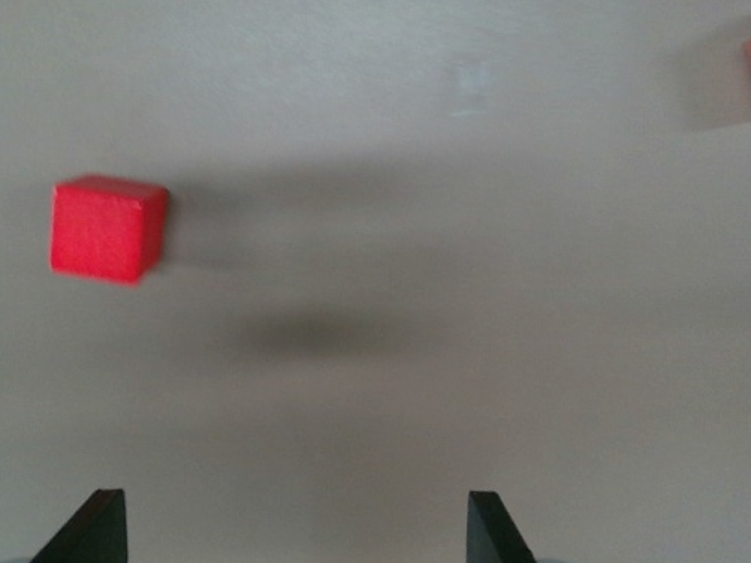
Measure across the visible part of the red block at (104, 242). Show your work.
True span: about 6.2 cm
Opposite edges: (99, 279), (114, 179)
Span in the image = sqrt((114 - 99)^2 + (279 - 179)^2) = 101 px
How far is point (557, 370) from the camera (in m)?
0.407
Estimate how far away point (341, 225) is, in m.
0.373
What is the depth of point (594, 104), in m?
0.353
